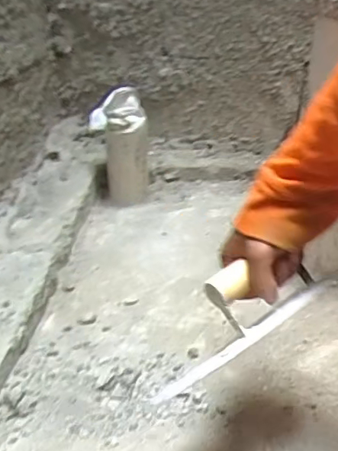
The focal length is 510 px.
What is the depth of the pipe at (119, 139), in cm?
113.9
